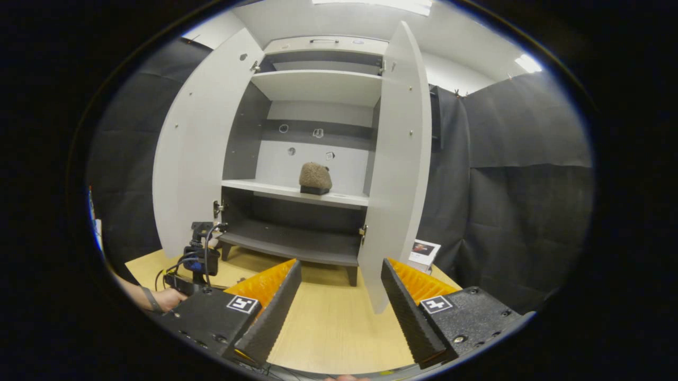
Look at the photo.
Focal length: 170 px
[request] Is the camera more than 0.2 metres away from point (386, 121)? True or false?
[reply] True.
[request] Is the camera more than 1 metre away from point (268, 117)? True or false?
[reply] False.
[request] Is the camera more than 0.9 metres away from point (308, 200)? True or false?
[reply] False.
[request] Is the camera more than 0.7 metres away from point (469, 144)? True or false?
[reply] True.
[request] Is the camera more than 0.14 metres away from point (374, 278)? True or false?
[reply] True.
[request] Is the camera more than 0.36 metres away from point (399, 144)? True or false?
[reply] False.
